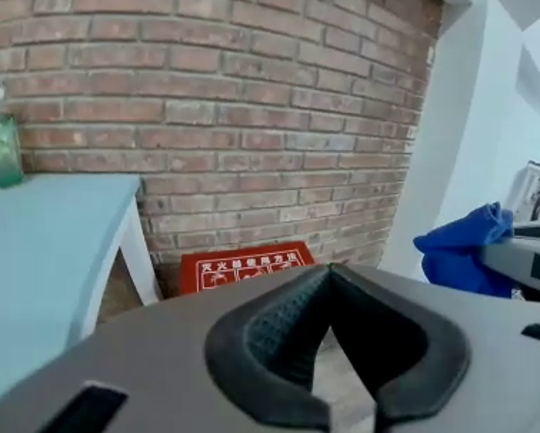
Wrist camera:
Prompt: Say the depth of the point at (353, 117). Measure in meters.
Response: 0.579 metres

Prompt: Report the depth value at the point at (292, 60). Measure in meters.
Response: 0.451 metres

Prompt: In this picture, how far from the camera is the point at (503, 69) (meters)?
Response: 0.383 metres

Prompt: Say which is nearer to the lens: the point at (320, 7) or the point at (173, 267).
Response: the point at (320, 7)

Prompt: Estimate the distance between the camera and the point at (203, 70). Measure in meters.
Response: 0.428 metres

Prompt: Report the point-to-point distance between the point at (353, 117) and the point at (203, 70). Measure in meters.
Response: 0.446 metres

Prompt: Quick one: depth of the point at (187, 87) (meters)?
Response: 0.442 metres

